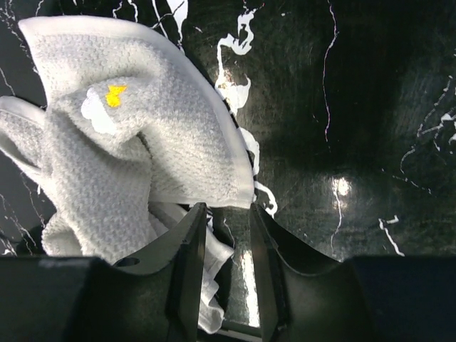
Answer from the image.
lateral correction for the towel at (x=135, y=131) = left
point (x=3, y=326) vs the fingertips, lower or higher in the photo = lower
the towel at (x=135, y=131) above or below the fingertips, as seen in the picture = above
